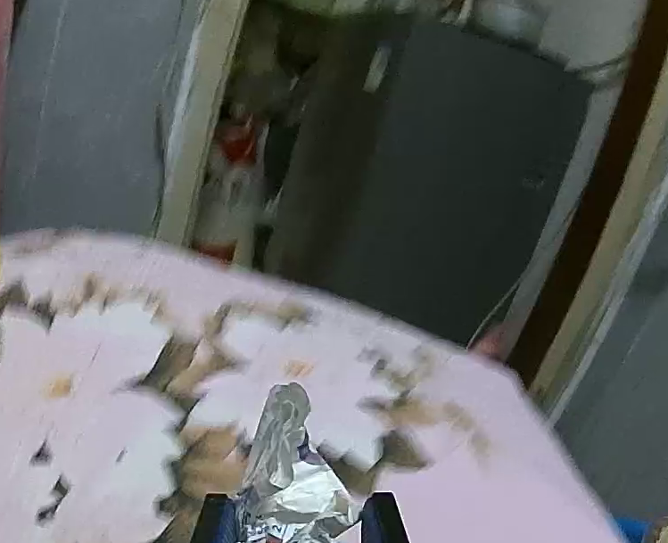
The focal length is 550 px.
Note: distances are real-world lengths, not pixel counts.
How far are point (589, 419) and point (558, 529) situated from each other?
850 millimetres

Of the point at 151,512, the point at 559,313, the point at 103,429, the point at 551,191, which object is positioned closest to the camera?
the point at 151,512

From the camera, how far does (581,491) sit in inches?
10.78

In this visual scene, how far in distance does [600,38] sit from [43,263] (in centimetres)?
131.9

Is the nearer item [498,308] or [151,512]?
[151,512]

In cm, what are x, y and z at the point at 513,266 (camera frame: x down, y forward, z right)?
(-2.3, 124.9, 42.3)

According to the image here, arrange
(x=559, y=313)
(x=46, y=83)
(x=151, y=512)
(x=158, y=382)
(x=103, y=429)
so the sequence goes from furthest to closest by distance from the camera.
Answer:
(x=559, y=313)
(x=46, y=83)
(x=158, y=382)
(x=103, y=429)
(x=151, y=512)

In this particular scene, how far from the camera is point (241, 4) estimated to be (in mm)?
584

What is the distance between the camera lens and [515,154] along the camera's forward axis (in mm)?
1143

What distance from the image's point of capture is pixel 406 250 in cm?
116.3

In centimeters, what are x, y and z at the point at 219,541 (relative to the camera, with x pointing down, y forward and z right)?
(5.0, 9.2, -2.1)

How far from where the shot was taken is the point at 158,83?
58.5cm

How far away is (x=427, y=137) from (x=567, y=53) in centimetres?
56.1

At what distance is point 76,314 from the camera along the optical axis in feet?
0.895

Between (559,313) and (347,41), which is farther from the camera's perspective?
(347,41)

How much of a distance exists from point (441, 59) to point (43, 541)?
3.418ft

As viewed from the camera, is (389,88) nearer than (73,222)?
No

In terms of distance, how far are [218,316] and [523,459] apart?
0.187 metres

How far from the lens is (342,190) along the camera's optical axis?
116.2 cm

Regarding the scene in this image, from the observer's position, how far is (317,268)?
1231 millimetres

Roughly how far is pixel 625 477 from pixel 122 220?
92.4cm

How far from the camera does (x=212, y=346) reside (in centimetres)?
27.6

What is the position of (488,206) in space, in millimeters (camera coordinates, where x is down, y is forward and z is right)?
(-151, 1173, 339)
